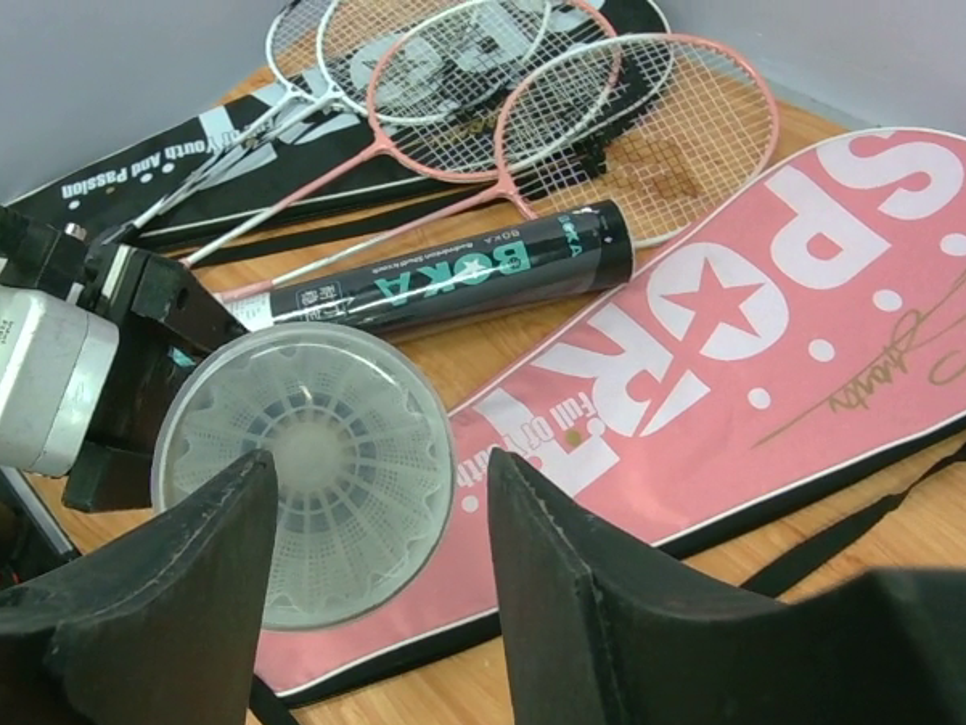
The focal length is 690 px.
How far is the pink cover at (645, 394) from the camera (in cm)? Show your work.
Physical span ≈ 18.8 cm
Endpoints: (605, 296), (700, 524)
Span in pixels = √((700 − 605)² + (524 − 296)²) = 247 px
Depth = focal length × physical span ÷ span in pixels = 690 × 18.8 ÷ 247 = 52.5 cm
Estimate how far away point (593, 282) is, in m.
0.520
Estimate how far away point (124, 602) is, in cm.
7.0
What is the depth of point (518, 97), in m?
0.617
